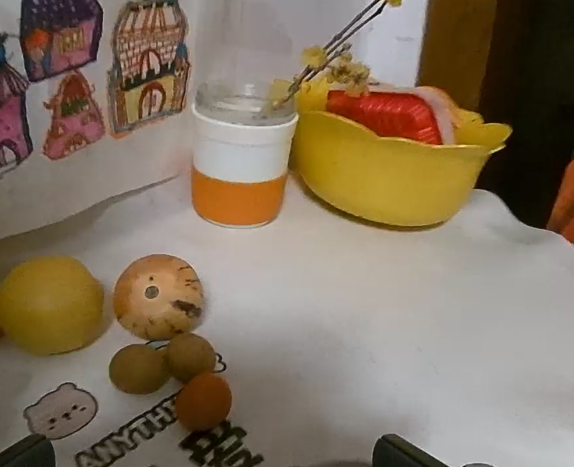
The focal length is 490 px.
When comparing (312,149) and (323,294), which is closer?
(323,294)

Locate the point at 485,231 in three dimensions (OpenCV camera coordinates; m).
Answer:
(0.202, -0.008, 0.475)

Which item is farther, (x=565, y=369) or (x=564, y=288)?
(x=564, y=288)

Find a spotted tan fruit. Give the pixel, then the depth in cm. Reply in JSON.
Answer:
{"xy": [159, 294], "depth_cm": 26.4}

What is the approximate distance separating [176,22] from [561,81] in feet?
1.855

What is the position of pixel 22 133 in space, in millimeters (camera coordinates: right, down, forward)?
(-164, -70, 279)

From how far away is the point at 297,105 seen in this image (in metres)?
0.400

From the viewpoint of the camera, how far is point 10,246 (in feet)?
1.018

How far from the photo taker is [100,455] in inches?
8.12

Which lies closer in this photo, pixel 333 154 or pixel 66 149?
pixel 66 149

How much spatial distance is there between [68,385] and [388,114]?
32.3 centimetres

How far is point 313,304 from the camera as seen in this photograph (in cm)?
33.7

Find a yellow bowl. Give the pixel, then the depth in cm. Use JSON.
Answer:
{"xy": [395, 166], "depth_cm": 38.4}

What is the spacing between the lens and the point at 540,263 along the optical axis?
43.8 centimetres

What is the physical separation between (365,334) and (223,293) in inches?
3.93

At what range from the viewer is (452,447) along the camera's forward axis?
243mm

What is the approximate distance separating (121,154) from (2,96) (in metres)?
0.112

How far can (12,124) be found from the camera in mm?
272

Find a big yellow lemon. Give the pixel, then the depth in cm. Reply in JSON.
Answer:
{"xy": [49, 314], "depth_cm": 23.8}

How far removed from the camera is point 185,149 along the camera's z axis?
416 millimetres
